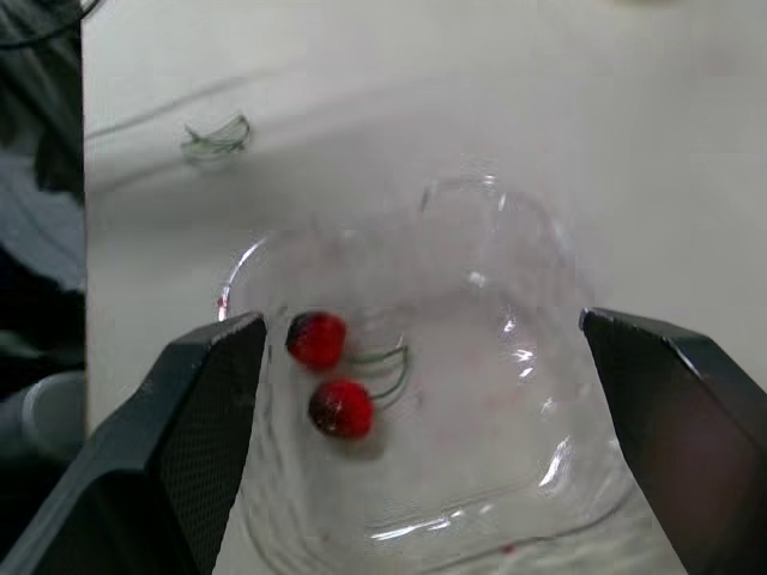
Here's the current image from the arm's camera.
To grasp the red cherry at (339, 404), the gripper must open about 3.3 cm.
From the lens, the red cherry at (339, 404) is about 23.7 cm away.
